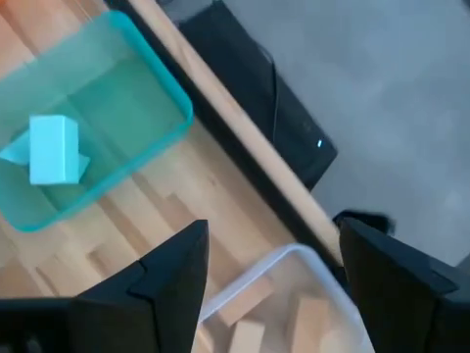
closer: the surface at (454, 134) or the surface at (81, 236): surface at (81, 236)
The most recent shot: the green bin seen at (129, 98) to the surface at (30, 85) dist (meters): 0.09
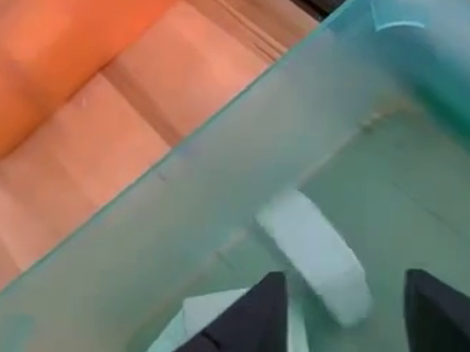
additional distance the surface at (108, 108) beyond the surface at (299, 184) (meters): 0.05
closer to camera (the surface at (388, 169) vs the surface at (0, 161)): surface at (388, 169)
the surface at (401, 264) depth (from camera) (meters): 0.18
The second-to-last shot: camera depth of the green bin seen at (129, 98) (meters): 0.36
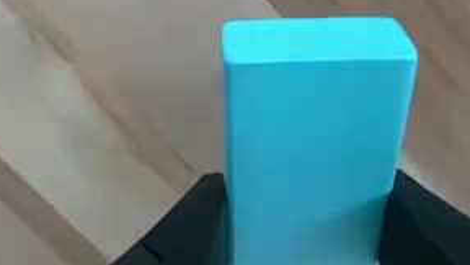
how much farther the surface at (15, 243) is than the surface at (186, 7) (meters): 0.04
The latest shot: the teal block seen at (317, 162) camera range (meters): 0.09
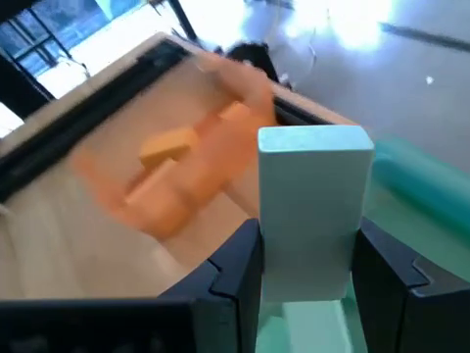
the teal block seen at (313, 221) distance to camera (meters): 0.09
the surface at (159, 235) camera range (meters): 0.31
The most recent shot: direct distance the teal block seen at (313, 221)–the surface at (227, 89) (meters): 0.34
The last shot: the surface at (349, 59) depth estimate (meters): 1.72
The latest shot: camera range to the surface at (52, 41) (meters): 2.83
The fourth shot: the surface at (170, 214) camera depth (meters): 0.30
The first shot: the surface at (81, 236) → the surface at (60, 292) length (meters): 0.06
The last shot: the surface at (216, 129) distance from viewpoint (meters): 0.29
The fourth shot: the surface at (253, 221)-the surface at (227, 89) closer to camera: surface at (253, 221)
